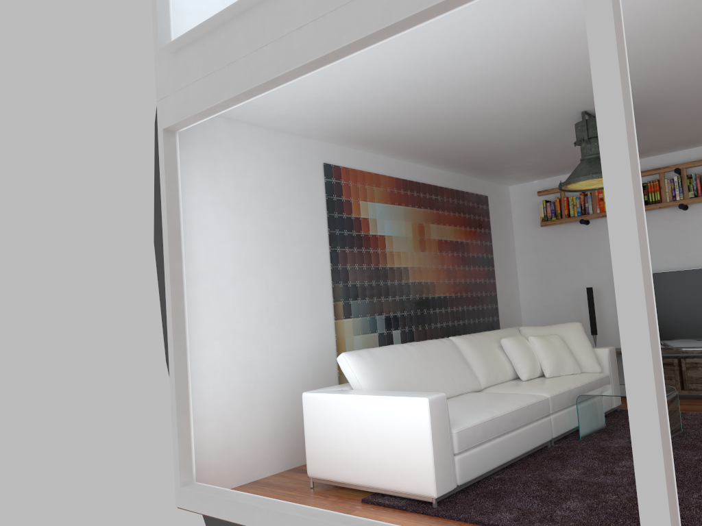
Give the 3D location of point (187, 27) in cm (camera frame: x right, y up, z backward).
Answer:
(-110, 159, -410)

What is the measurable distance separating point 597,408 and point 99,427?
154 inches

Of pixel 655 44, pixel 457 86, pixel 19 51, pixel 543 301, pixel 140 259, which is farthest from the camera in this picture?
pixel 543 301

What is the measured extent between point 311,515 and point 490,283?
455 cm

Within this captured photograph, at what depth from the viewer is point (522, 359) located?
509 cm

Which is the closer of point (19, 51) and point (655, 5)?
point (655, 5)

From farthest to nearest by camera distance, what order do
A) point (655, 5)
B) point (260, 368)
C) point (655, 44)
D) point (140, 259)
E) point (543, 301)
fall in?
point (543, 301) > point (140, 259) > point (260, 368) > point (655, 44) > point (655, 5)

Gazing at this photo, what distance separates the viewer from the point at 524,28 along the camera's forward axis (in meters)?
3.20

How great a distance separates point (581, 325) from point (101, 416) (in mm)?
4255

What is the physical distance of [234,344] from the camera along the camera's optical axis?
13.5 feet

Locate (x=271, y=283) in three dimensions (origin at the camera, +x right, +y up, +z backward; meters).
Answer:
(-0.58, -0.15, -4.41)

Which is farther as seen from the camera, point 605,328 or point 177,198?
point 605,328

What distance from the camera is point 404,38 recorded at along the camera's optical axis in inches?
126

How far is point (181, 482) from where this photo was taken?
347 centimetres

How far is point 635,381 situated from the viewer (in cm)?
187

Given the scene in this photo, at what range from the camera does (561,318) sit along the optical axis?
7.09 metres

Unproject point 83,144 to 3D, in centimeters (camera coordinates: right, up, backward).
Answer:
(-222, 98, -505)

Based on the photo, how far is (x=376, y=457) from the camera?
347 centimetres

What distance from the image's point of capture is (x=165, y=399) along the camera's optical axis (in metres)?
5.28

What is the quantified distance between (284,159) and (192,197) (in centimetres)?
92

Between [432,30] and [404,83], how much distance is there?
2.38 feet

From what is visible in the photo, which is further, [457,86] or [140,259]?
[140,259]

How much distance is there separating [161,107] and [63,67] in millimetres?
1626
